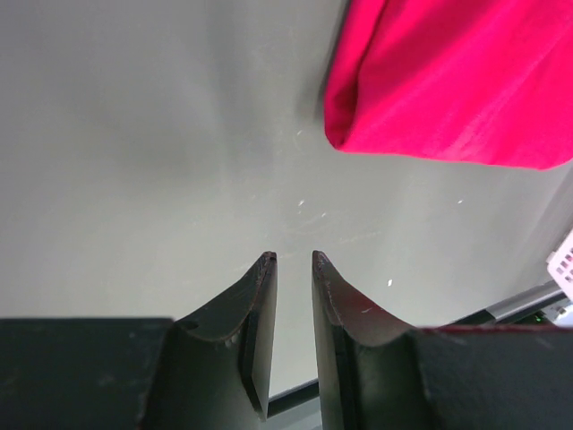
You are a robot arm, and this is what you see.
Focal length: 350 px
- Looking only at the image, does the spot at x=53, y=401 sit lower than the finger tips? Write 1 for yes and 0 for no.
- 1
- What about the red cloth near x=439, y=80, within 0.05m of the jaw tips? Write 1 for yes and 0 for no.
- 0
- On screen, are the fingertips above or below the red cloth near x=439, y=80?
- below
